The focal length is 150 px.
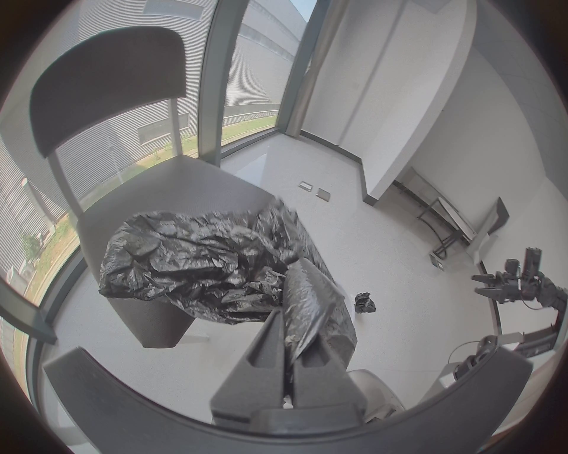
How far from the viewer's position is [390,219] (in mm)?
1406

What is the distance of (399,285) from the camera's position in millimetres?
889

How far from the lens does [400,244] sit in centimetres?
119.2

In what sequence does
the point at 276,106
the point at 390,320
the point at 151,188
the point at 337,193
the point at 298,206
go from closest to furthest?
the point at 151,188
the point at 390,320
the point at 298,206
the point at 337,193
the point at 276,106

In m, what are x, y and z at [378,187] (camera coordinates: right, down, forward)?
(0.908, -0.392, 1.299)

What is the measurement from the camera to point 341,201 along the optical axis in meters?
1.305

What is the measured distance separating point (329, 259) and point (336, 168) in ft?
4.499

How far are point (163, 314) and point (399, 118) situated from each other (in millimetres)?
2209

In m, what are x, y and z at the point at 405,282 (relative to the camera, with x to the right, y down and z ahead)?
(0.903, 0.405, 0.920)

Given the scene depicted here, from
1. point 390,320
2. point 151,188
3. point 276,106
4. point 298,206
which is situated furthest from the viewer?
point 276,106

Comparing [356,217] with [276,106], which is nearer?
[356,217]

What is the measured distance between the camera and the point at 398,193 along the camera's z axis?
2040mm

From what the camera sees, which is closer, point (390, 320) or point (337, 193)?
point (390, 320)

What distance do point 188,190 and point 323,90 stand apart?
8.223 ft

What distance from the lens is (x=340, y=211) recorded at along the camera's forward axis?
1.203 metres

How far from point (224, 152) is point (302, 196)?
0.763 metres

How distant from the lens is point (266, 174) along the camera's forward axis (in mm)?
1233

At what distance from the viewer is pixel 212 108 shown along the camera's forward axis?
0.742 m

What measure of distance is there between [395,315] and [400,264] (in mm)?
456

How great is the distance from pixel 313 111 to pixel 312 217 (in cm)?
196.3

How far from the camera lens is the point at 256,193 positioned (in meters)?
0.356

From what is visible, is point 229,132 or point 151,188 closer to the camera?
point 151,188

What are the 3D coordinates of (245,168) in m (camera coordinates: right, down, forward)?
(-0.319, -0.499, 1.207)
